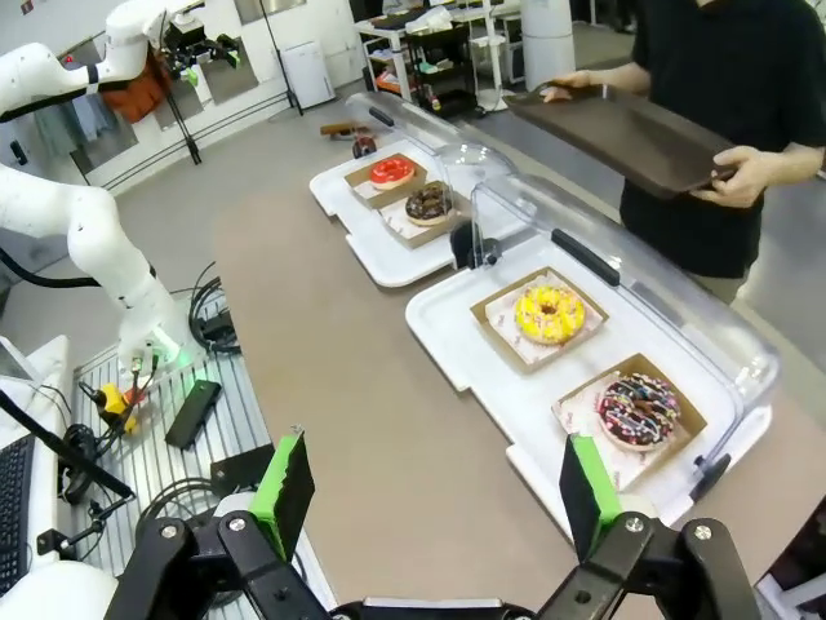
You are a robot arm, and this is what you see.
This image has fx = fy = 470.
**Before the grasp: does the yellow donut at x=549, y=313 fit within a 200 mm grip aperture?**
Yes.

**distance from camera to the dark tray at x=654, y=147? No need to be exact.**
629 mm.

**Is the chocolate donut at x=638, y=406 or is the red-glazed donut at x=391, y=173 the farther one from the camera?**
The red-glazed donut.

